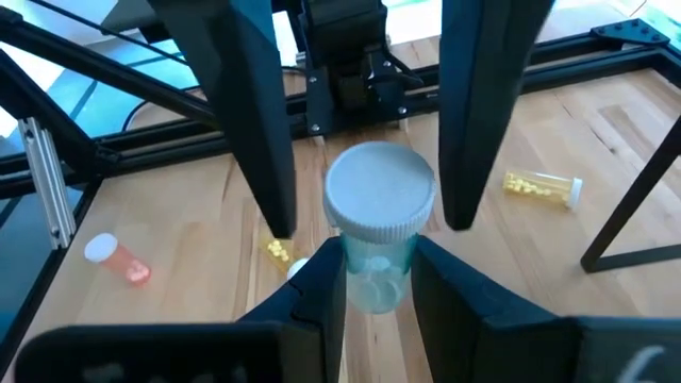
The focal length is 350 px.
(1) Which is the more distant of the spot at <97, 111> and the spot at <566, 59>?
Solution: spot at <97, 111>
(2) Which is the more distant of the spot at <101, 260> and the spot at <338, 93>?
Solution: spot at <338, 93>
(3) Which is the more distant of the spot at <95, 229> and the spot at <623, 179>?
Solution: spot at <95, 229>
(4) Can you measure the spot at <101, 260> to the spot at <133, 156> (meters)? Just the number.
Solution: 0.201
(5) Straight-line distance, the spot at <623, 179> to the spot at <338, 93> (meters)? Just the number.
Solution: 0.307
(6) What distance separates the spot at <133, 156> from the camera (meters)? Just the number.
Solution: 0.459
